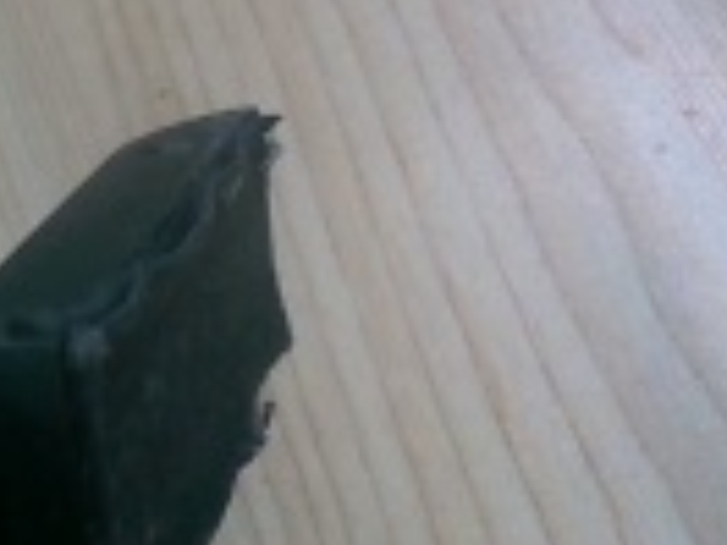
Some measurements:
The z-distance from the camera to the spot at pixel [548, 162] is 0.190 m.
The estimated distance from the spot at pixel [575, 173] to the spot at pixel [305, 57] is 0.051 m.
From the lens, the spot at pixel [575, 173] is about 0.189 m away.
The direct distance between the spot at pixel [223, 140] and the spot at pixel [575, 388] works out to 0.097 m.
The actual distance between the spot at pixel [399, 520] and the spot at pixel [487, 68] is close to 0.074 m.
